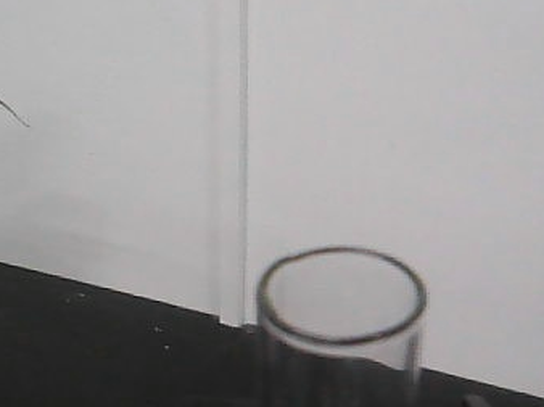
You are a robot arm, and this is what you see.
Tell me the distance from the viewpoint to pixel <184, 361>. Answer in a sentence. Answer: Pixel <184, 361> lies at roughly 87.7cm from the camera.
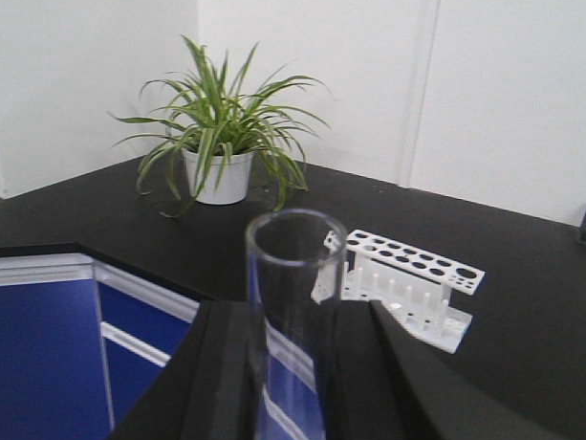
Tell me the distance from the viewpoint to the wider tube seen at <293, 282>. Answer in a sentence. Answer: The wider tube seen at <293, 282> lies at roughly 9.2cm from the camera.
